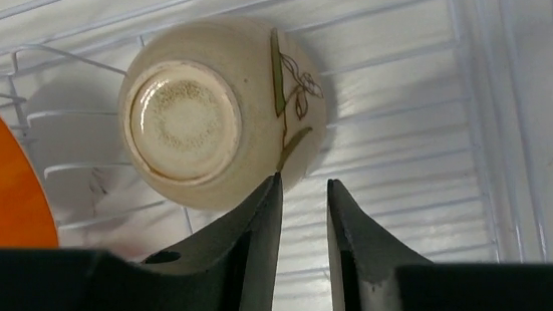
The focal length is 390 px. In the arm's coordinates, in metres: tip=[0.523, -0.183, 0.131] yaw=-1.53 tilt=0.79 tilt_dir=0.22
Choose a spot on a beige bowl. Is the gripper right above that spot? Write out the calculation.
Beige bowl: at (222, 102)
Going straight down, the gripper lands at: (342, 149)
Gap right in the picture ≈ -0.039 m
Gap up in the picture ≈ 0.032 m
Picture right, in the arm's axes = (cos(yaw), sin(yaw)) = (cos(-1.53), sin(-1.53)) = (0.041, -0.999)
Picture up, in the arm's axes = (-sin(yaw), cos(yaw)) = (0.999, 0.041)
Move = gap right × picture right + gap up × picture up = -0.039 × (0.041, -0.999) + 0.032 × (0.999, 0.041) = (0.030, 0.040) m
New position = tip + move = (0.523, -0.183) + (0.030, 0.040) = (0.553, -0.143) m
Distance to move = √(0.030² + 0.040²) = 0.050 m
Lined up (within 0.02 m)? 0.050 ≥ 0.02, so no
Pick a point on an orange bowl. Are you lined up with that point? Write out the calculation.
Orange bowl: at (27, 227)
Going straight down, the gripper lands at: (342, 149)
Gap right in the picture ≈ -0.164 m
Gap up in the picture ≈ -0.038 m
Picture right, in the arm's axes = (cos(yaw), sin(yaw)) = (cos(-1.53), sin(-1.53)) = (0.041, -0.999)
Picture up, in the arm's axes = (-sin(yaw), cos(yaw)) = (0.999, 0.041)
Move = gap right × picture right + gap up × picture up = -0.164 × (0.041, -0.999) + (-0.038) × (0.999, 0.041) = (-0.045, 0.162) m
New position = tip + move = (0.523, -0.183) + (-0.045, 0.162) = (0.478, -0.021) m
Distance to move = √((-0.045)² + 0.162²) = 0.168 m
Lined up (within 0.02 m)? 0.168 ≥ 0.02, so no
